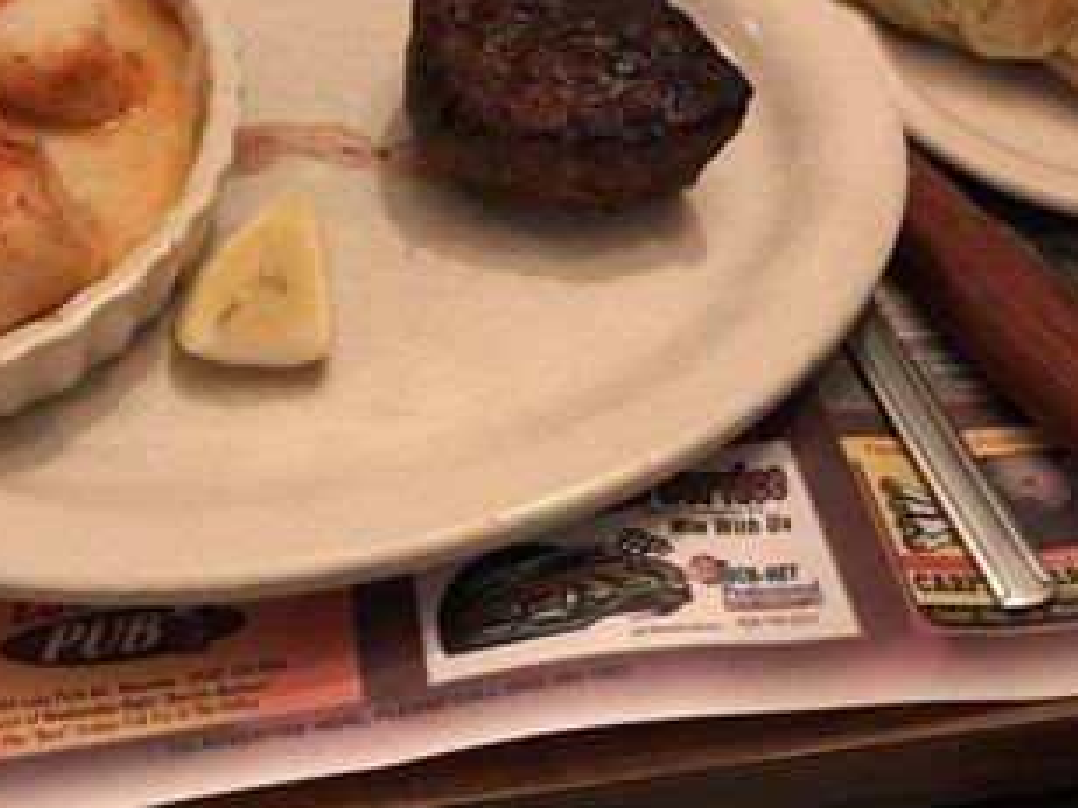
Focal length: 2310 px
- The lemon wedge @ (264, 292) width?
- About 3.1 cm.
